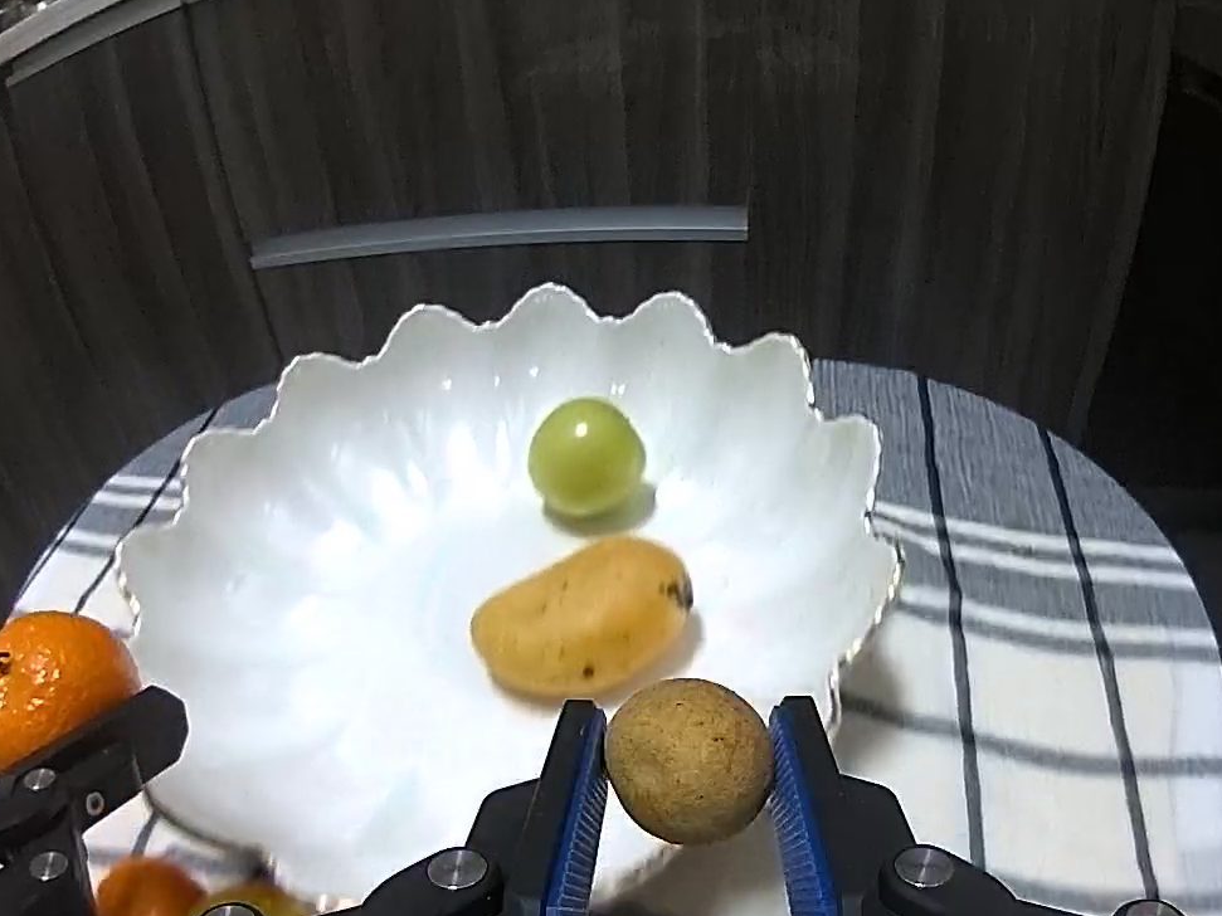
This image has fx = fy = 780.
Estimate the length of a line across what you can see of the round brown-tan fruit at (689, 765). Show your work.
Physical span: about 2.5 cm
Endpoints: (689, 678), (689, 846)
Span in the image = 846 - 678 = 168 px
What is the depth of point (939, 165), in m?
0.673
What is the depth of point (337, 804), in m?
0.230
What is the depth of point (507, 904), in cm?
7.1
